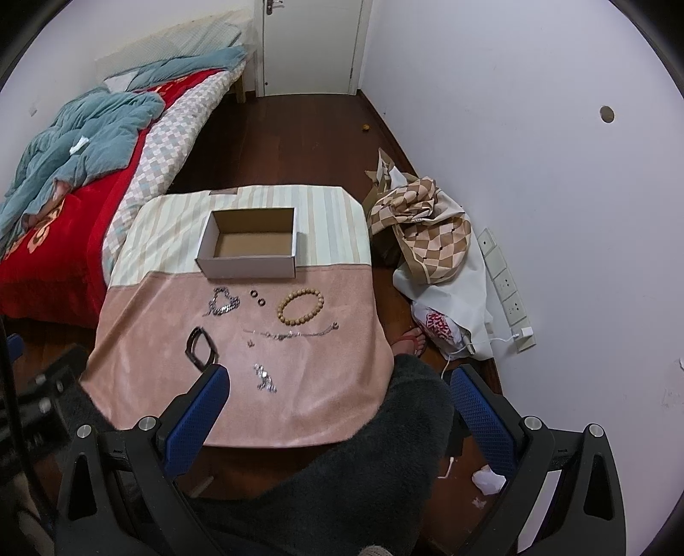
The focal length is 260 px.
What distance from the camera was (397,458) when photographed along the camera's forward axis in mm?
295

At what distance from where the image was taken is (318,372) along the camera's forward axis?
1.349 ft

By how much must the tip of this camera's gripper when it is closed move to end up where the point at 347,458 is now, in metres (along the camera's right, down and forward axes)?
(0.009, 0.190, 0.177)

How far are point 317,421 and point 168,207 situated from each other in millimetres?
603

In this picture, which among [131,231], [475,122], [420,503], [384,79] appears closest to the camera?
[420,503]

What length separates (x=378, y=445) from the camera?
312 millimetres

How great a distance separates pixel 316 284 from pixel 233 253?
184 mm

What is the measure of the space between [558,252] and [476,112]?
23.33 inches

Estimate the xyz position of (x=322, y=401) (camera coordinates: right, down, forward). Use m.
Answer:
(-0.028, 0.173, 0.387)

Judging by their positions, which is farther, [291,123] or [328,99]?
[328,99]

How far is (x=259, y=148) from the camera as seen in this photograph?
4.606ft

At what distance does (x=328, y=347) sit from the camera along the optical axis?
0.43 metres

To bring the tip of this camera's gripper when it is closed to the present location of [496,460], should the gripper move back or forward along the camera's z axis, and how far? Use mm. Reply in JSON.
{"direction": "back", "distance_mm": 67}

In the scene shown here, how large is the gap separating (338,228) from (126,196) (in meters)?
0.61

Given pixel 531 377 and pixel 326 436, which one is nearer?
pixel 326 436

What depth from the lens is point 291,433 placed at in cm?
35.9

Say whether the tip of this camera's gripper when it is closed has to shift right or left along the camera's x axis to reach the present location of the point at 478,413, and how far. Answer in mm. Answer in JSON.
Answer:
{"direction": "right", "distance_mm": 50}

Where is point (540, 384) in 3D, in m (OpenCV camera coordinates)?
(0.612, 0.286, 0.595)

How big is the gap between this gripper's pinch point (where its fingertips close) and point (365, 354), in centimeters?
31.8

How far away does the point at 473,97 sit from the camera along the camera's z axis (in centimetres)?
69.6

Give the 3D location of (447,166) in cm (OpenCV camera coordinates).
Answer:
(47.1, -54.6, 99.9)

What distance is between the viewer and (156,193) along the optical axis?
0.60 m

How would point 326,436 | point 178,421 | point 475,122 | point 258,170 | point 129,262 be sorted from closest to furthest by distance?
point 178,421
point 326,436
point 129,262
point 475,122
point 258,170

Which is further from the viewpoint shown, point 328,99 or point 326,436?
point 328,99

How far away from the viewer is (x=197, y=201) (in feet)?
1.82

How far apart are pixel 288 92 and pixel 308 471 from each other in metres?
2.62

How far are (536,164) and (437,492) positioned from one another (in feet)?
3.74
